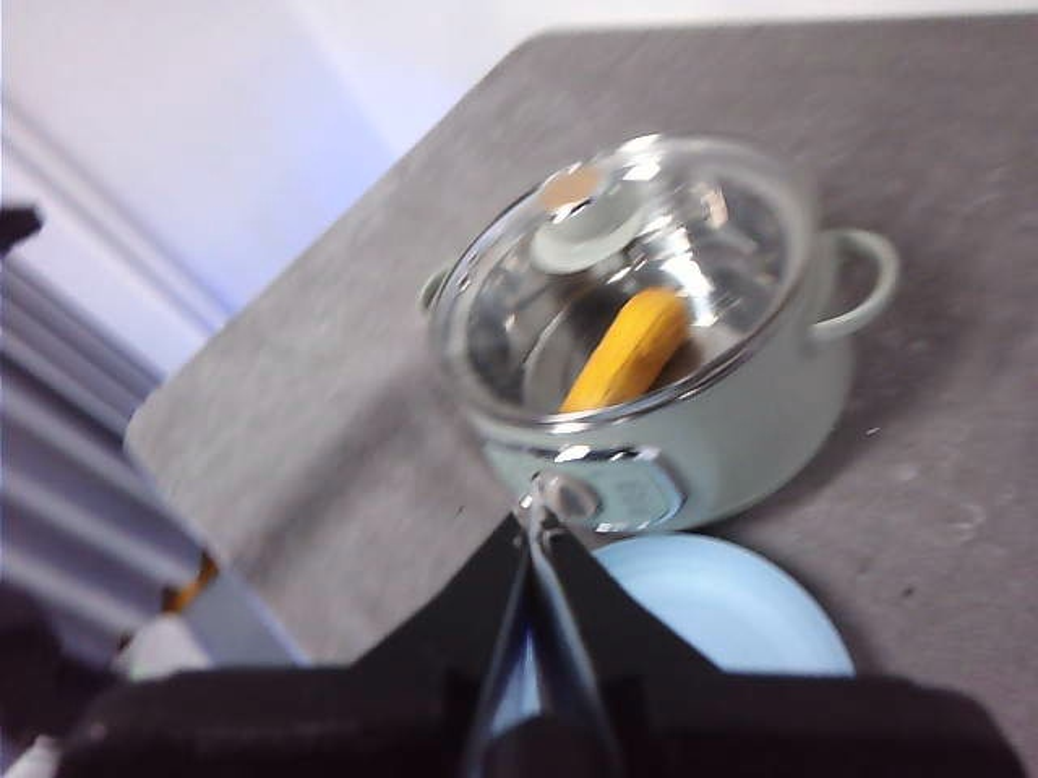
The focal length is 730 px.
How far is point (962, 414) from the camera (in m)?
0.430
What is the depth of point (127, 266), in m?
1.382
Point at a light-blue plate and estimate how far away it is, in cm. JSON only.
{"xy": [740, 608], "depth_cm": 40.9}
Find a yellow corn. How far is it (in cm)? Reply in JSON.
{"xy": [646, 331], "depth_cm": 46.1}
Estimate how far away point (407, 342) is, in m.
0.708
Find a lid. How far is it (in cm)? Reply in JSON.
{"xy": [704, 219], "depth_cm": 49.1}
